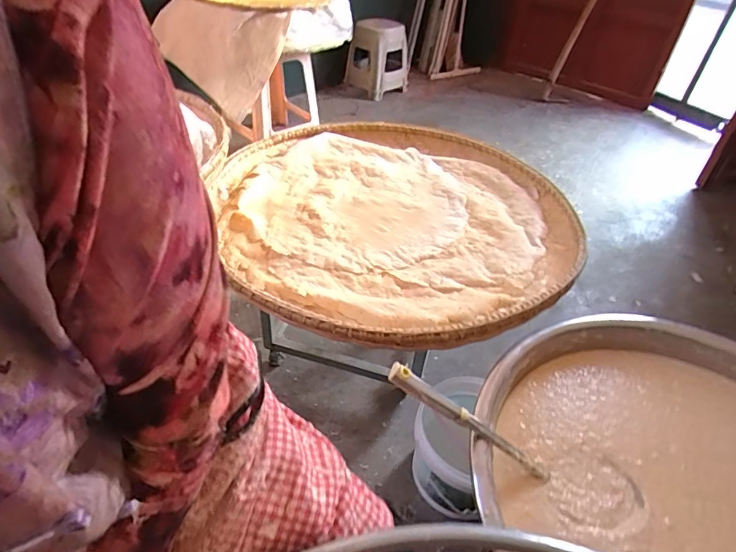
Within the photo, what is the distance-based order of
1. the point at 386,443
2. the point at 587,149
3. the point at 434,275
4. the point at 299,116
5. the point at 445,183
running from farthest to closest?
the point at 299,116 → the point at 587,149 → the point at 445,183 → the point at 386,443 → the point at 434,275

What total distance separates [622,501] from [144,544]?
574 millimetres

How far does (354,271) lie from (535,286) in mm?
340

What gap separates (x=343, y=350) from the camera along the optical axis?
1199 mm

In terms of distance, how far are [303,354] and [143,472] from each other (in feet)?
2.705

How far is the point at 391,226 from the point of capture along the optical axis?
1020 millimetres

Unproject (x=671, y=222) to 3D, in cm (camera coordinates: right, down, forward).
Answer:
(110.0, -19.3, 167.7)

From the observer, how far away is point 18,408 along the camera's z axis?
18.7 centimetres

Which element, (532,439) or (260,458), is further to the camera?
(532,439)

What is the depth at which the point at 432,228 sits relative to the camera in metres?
1.007

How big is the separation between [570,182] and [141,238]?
2.045 m

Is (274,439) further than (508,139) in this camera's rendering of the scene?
No

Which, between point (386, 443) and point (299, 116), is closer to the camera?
point (386, 443)

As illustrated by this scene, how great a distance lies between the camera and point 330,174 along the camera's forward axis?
45.70 inches

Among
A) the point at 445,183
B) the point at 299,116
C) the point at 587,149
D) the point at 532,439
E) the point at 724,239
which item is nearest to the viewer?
the point at 532,439

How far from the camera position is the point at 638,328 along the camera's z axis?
0.782m

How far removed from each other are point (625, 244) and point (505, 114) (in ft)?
3.550

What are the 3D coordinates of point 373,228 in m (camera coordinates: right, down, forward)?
(0.013, -0.104, 1.009)

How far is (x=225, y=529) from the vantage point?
401 mm

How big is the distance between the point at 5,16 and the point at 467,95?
2.717m

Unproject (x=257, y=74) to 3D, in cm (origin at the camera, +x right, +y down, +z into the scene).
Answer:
(-42.6, -77.2, 177.4)

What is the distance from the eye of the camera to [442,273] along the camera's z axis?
2.890 feet

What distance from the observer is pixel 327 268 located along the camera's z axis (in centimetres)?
88.1
